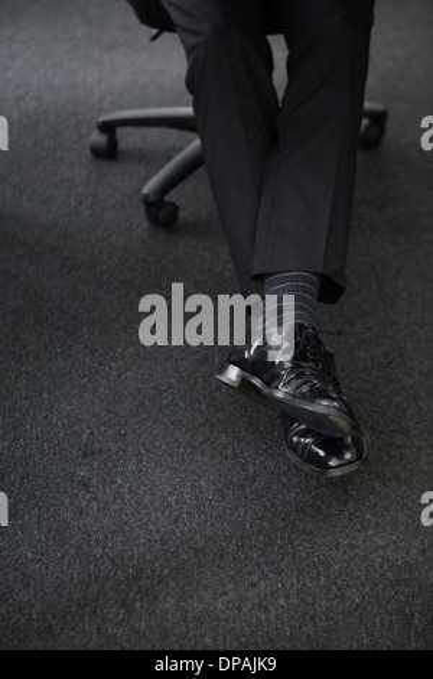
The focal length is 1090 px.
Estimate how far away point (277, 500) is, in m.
1.97
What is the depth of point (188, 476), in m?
2.00
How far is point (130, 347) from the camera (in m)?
2.27
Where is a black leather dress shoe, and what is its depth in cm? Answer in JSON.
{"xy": [293, 382], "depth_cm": 195.7}
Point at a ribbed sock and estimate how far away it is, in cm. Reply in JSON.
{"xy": [299, 292], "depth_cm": 204.4}
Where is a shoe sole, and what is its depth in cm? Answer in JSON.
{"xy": [286, 402], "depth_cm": 192.3}
